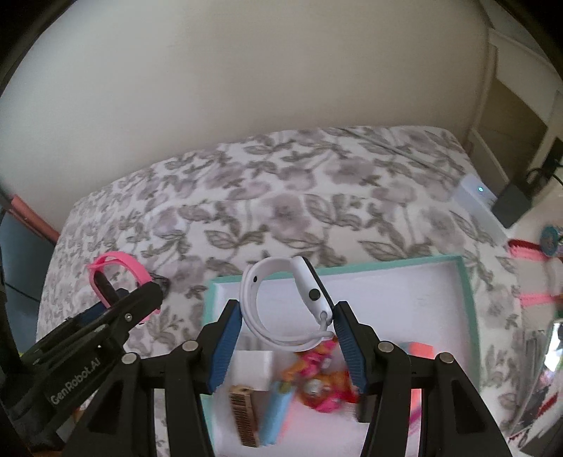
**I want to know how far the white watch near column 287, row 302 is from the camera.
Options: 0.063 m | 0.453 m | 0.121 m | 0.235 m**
0.235 m

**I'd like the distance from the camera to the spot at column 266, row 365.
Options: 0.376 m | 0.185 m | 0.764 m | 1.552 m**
0.185 m

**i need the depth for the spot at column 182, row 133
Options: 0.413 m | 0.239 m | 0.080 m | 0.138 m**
0.413 m

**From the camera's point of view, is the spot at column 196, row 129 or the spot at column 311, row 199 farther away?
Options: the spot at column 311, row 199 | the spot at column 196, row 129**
the spot at column 196, row 129

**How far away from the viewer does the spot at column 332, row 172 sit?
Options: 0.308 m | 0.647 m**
0.308 m

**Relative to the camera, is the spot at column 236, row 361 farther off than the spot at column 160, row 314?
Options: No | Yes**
No

